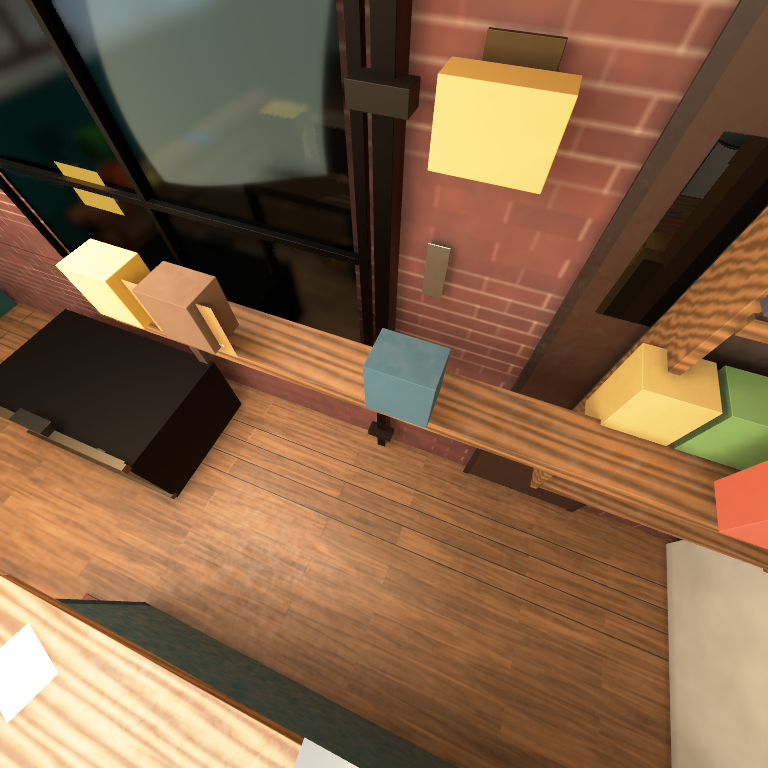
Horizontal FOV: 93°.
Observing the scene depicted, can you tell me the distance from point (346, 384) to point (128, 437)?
1733 mm

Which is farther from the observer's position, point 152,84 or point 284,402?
point 284,402

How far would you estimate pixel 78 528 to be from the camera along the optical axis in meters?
2.398

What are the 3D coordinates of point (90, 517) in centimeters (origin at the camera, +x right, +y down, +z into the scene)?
(-197.8, 90.0, 243.6)

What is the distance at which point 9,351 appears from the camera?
10.394 feet

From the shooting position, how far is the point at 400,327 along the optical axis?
1.672m

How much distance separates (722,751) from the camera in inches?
63.25

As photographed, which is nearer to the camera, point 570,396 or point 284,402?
point 570,396

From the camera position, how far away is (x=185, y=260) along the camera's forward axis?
1823 millimetres

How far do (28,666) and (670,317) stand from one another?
2.285 metres

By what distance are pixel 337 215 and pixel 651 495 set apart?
4.190 ft

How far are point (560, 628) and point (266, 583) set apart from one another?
5.842 ft

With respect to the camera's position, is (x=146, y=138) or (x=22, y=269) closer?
(x=146, y=138)

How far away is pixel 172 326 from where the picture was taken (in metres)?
1.065

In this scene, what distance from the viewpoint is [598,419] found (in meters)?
1.071

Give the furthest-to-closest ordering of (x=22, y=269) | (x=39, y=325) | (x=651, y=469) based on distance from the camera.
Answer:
(x=39, y=325) > (x=22, y=269) > (x=651, y=469)

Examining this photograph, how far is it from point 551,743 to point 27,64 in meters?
3.668

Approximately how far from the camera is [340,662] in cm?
203.3

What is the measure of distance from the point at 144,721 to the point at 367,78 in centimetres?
192.7

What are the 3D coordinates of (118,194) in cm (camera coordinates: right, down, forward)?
(-115.0, -82.1, 156.5)

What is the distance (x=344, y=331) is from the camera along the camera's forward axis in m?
1.806

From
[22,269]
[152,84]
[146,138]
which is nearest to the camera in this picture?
[152,84]

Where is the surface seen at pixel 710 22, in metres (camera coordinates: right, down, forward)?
(0.597, -0.660, 0.660)
